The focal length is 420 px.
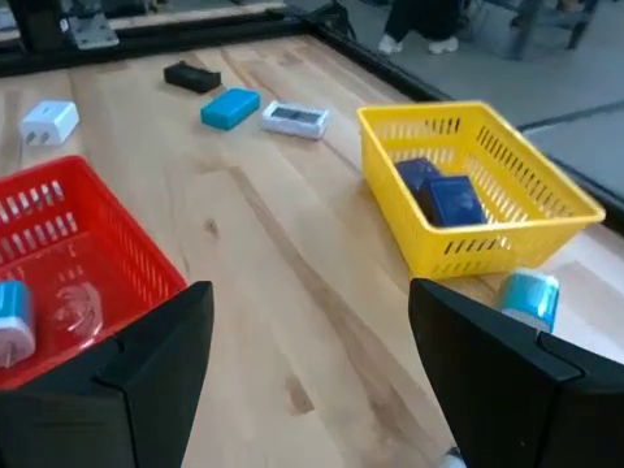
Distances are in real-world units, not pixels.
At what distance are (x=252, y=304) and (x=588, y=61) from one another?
3.473 metres

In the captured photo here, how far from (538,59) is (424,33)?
31.41 inches

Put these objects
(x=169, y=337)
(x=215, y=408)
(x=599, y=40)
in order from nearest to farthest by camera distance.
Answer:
(x=169, y=337) → (x=215, y=408) → (x=599, y=40)

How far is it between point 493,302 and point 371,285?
2.88 inches

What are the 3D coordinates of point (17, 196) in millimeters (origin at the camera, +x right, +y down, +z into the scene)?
(-185, -23, 251)

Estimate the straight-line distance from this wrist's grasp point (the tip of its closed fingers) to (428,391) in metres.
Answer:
0.150

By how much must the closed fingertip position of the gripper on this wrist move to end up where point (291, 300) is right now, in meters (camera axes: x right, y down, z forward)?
(-0.016, 0.025, 0.158)

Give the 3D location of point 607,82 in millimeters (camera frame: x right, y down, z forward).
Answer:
(1795, -922, 2685)

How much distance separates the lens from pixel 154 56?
1.825 ft

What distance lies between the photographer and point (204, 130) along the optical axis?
41.6cm

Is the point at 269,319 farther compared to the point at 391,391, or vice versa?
the point at 269,319

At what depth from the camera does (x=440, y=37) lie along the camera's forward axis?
317.4 centimetres

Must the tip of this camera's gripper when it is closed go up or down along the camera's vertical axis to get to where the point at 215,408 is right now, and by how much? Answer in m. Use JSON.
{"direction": "down", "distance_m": 0.072}

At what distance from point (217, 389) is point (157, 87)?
1.275ft

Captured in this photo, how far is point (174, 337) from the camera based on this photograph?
0.251 feet

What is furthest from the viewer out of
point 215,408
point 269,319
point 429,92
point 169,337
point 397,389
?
point 429,92

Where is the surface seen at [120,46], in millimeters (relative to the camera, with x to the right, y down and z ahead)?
(-251, -246, 533)

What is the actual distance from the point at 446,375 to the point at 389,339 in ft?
0.550

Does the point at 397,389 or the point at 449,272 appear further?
the point at 449,272

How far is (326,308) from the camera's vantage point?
0.873 ft

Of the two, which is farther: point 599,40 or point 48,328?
point 599,40

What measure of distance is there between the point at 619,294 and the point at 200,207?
298 mm

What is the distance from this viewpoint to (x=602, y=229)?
340 millimetres

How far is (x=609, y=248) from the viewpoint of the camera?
32.4 cm

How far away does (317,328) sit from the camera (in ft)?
0.838

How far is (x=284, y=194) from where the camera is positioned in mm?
347

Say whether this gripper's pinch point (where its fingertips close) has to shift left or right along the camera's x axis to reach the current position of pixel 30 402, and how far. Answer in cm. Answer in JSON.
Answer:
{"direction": "left", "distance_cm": 3.0}
